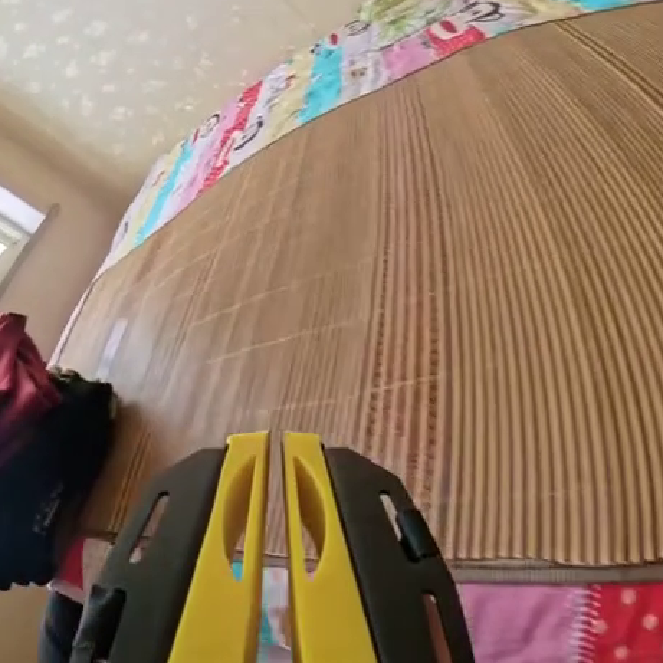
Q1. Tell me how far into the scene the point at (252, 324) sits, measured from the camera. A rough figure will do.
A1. about 504 millimetres

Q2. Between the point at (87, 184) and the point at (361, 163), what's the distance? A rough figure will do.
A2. about 1839 millimetres

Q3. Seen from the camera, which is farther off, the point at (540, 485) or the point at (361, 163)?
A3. the point at (361, 163)

